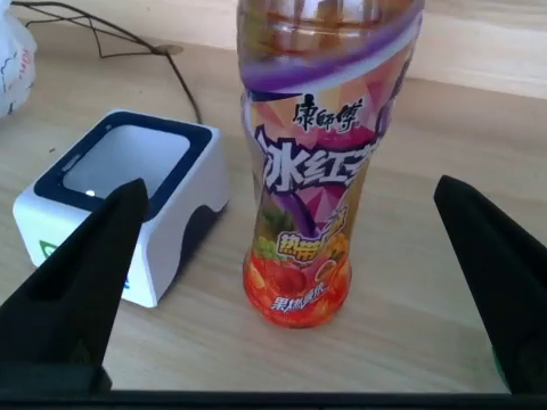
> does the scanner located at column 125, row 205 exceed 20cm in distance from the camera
No
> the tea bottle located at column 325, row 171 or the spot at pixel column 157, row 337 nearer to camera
The tea bottle located at column 325, row 171 is nearer the lens.
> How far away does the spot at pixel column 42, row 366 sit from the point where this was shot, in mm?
About 60mm.
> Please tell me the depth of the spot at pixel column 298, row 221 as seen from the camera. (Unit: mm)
Somewhere near 156mm.
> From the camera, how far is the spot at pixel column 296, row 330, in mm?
219mm, roughly.
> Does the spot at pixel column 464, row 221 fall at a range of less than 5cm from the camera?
No
